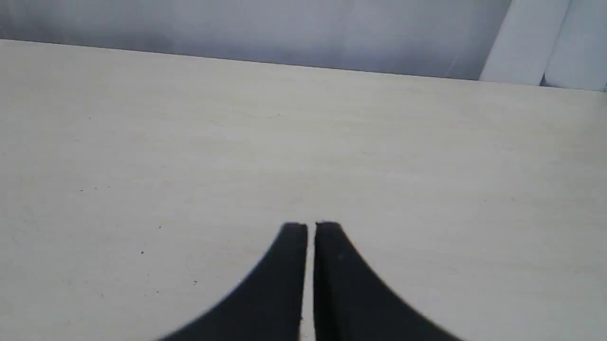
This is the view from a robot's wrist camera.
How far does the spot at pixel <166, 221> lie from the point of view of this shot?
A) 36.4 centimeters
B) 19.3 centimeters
A) 36.4 centimeters
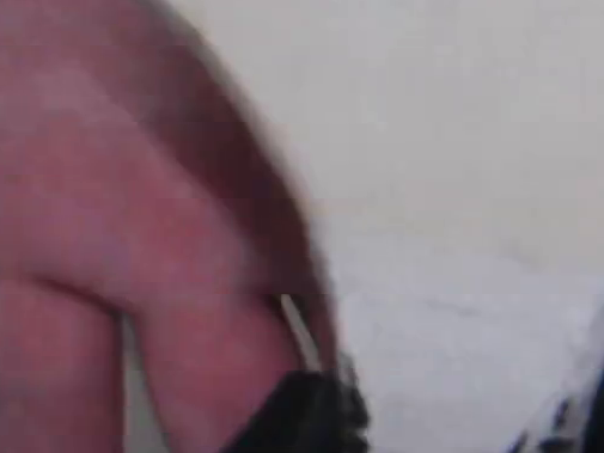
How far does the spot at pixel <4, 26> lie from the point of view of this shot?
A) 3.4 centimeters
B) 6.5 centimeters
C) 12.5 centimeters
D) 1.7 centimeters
C) 12.5 centimeters
